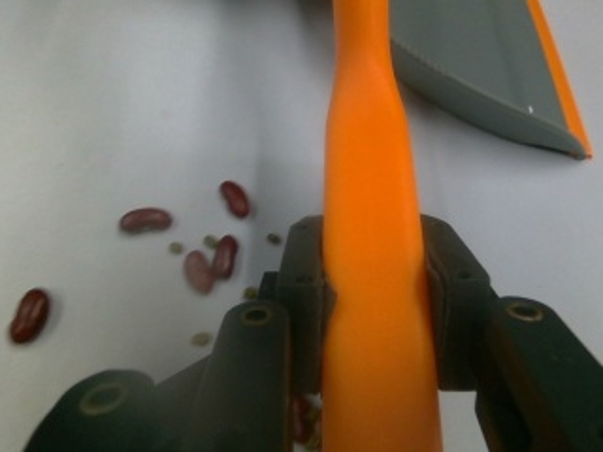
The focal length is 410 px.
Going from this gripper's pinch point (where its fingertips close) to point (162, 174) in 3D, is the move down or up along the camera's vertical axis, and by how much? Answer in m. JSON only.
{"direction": "up", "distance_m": 0.026}

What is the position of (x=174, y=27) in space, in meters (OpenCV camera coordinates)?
(-0.059, -0.094, 0.196)

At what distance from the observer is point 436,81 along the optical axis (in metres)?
0.183

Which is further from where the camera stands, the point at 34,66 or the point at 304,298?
the point at 34,66

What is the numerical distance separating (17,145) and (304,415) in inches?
5.54

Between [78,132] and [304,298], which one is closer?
[304,298]

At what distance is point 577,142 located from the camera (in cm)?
18.9

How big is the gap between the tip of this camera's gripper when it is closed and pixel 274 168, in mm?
72

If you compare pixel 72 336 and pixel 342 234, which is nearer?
pixel 342 234

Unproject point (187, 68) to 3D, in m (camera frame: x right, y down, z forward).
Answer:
(-0.051, -0.070, 0.187)

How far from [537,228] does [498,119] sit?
5.4 cm

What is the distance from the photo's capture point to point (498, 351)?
6.2 cm

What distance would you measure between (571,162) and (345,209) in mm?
175

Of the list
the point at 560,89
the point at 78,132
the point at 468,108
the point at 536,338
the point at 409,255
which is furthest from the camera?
the point at 560,89

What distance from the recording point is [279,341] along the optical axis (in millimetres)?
63

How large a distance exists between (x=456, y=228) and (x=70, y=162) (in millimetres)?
155

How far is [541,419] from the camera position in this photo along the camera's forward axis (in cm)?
4.7

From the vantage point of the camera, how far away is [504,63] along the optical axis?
0.717 ft

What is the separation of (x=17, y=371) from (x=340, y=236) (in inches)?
4.25

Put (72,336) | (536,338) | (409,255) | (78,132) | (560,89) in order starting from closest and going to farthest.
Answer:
(536,338) → (409,255) → (72,336) → (78,132) → (560,89)

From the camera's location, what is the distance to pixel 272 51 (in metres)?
0.200

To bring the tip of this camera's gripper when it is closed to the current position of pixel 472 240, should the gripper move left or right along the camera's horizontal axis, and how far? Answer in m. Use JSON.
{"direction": "right", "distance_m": 0.056}

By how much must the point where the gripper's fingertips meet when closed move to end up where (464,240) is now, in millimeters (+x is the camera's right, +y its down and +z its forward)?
(52, 0, 58)

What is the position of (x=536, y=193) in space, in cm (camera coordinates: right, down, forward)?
(11.2, -1.6, 18.7)

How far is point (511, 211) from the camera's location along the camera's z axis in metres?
0.180

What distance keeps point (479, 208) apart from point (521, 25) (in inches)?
5.42

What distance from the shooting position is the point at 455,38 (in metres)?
0.223
